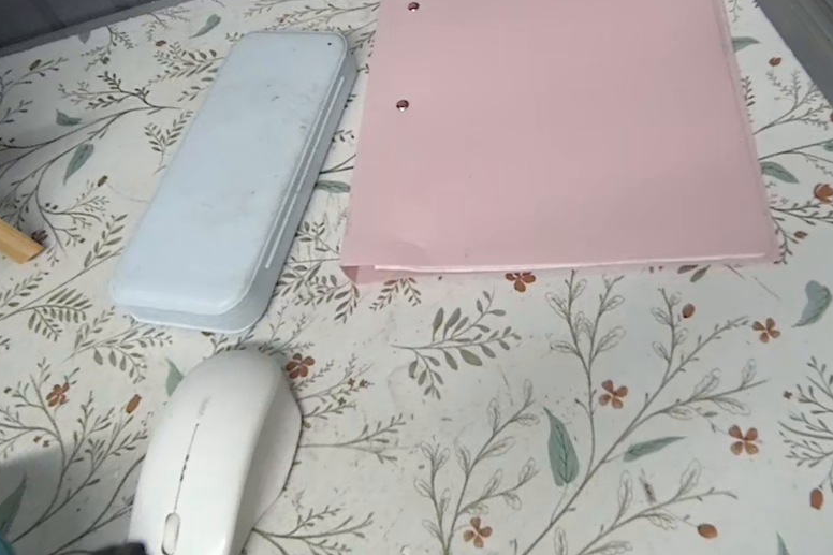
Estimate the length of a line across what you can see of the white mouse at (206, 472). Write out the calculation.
True size ~ 6.6 cm
Edge pixels: (149, 438), (268, 509)
Size in the image = sqrt((268 - 149)**2 + (509 - 438)**2) = 139 px
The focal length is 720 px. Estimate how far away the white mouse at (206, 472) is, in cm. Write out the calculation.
Distance from the camera = focal length * true size / size in the image = 720 * 6.6 / 139 = 34.2 cm
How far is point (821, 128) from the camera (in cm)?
43.1
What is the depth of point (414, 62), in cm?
48.9
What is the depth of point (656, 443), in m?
0.343
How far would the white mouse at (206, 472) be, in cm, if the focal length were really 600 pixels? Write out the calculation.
Distance from the camera = focal length * true size / size in the image = 600 * 6.6 / 139 = 28.5 cm
